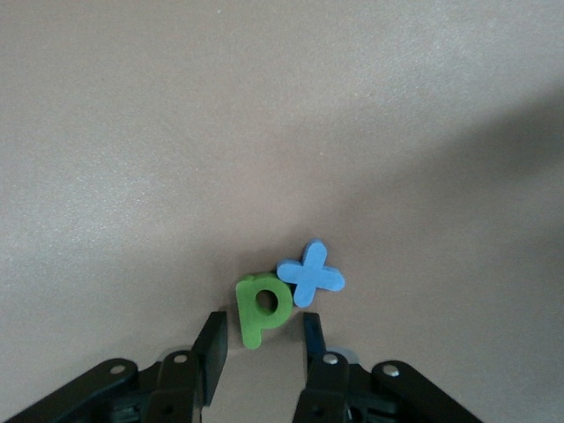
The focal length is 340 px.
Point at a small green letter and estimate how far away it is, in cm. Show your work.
Pixel: (256, 317)
Endpoints: (239, 313), (291, 306)
Span in pixels = √((291 - 239)² + (313 - 306)²) = 52 px
Real span ≈ 2.3 cm
Distance from the camera = focal length · real span / span in pixels = 340 · 2.3 / 52 = 15.0 cm
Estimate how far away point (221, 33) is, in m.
0.142
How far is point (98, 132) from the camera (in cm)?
14.7
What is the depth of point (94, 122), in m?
0.146
